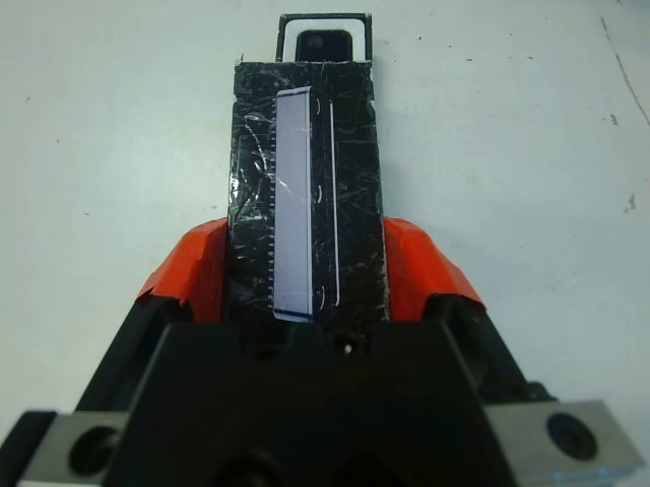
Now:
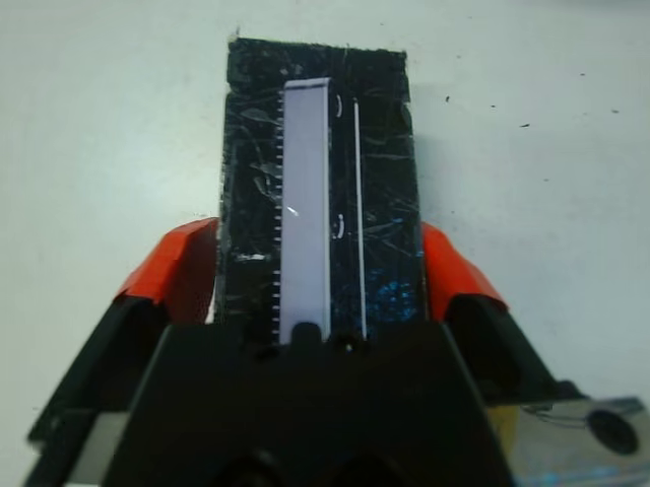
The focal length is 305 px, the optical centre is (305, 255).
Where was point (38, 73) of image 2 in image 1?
out of view
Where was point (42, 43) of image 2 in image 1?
out of view
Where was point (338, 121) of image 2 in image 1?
moved
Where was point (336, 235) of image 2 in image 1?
moved
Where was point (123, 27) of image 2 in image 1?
out of view
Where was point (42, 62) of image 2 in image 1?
out of view
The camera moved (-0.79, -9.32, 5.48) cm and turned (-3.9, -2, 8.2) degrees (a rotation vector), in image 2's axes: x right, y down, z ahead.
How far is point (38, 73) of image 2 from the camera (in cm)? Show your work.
Match in image 1: out of view, so can't triangulate
Depth by eye ≈ 15.4 cm
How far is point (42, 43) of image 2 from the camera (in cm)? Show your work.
Match in image 1: out of view, so can't triangulate
Depth by eye ≈ 15.7 cm
